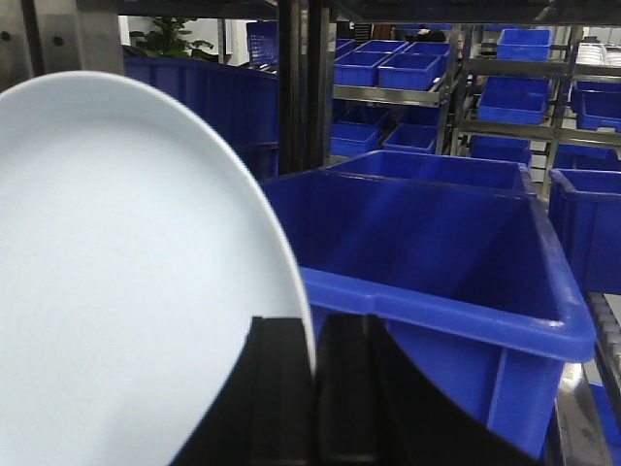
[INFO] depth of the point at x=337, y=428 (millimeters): 78
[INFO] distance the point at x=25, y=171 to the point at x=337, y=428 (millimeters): 136
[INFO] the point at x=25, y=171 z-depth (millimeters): 159
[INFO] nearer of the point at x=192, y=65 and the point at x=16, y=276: point at x=16, y=276
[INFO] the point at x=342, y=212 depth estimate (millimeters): 748
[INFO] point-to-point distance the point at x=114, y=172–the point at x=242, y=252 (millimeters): 49
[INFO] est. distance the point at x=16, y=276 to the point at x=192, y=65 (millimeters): 723
